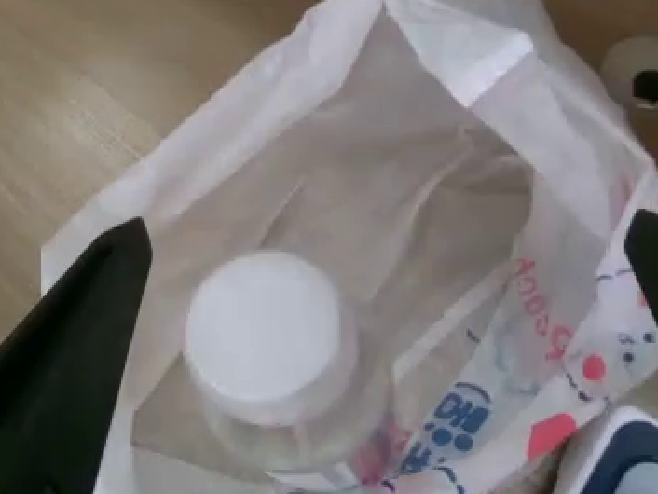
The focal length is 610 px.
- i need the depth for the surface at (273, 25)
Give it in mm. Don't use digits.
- four hundred twenty-seven millimetres
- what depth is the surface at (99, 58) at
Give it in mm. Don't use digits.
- four hundred twenty-three millimetres
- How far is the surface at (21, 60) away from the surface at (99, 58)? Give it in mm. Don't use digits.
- fifty-seven millimetres
